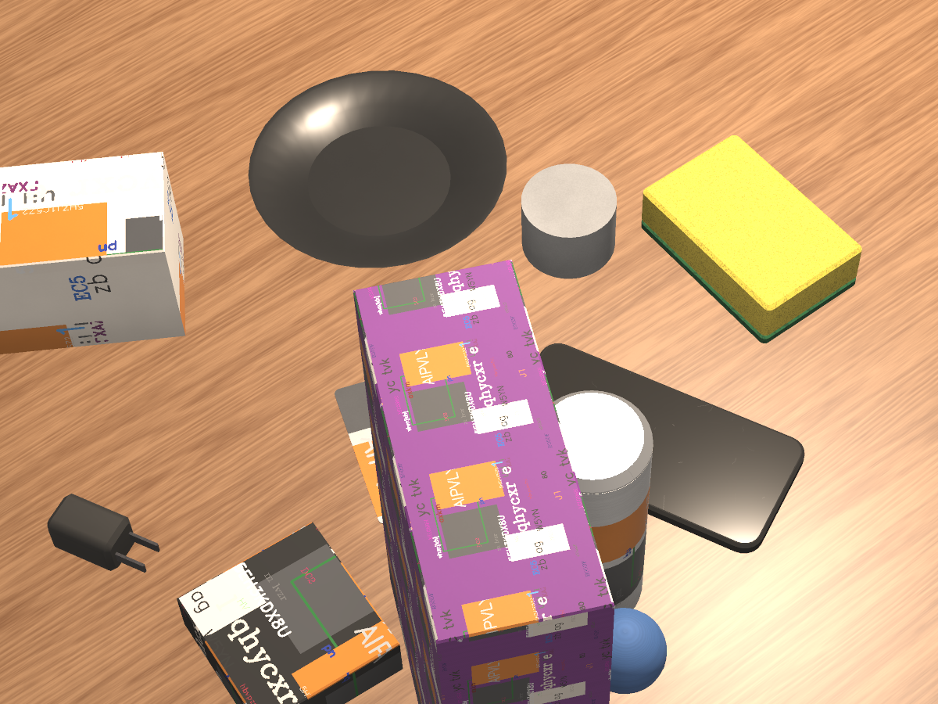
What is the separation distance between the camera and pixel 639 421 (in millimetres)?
892

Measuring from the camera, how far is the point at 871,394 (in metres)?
1.057

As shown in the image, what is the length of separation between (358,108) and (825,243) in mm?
280

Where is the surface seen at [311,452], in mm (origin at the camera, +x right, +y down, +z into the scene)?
(-81, 51, 1048)

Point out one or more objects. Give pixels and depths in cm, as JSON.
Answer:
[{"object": "box", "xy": [480, 497], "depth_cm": 75.2}, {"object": "charger", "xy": [95, 533], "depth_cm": 99.6}]

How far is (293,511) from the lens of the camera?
102.7cm

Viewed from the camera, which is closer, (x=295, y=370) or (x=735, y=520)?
(x=735, y=520)

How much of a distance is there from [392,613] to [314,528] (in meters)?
0.056

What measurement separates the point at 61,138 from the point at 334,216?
6.80 inches

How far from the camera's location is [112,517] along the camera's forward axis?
3.284ft

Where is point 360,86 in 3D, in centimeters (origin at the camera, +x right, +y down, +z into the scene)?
(-6.2, -15.2, 117.4)

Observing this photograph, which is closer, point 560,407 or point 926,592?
point 560,407

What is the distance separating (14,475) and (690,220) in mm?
376

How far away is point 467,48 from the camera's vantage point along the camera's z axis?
1208 mm

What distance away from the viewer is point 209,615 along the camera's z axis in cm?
96.4

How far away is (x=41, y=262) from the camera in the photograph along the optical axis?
1.031m

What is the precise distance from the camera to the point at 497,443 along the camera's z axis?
2.511 feet

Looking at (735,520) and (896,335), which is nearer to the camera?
(735,520)
